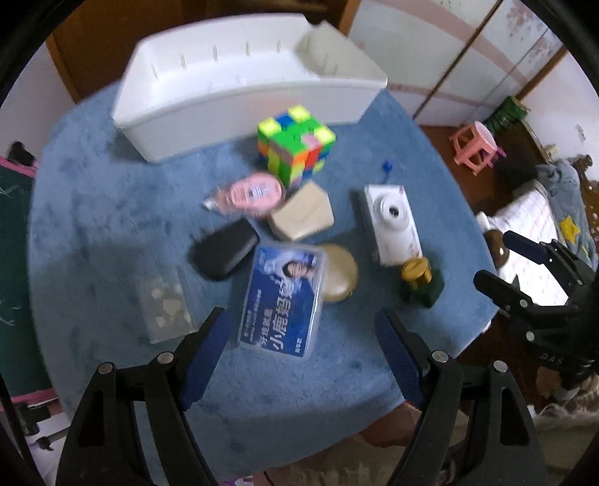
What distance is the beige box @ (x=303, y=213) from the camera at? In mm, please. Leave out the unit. 207
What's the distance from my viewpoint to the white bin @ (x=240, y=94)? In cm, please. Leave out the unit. 17.2
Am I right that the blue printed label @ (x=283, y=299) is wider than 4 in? No.
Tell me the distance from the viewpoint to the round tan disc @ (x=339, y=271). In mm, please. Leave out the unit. 206
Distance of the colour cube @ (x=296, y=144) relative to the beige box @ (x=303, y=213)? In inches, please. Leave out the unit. 2.5
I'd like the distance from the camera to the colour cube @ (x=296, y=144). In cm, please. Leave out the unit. 19.2
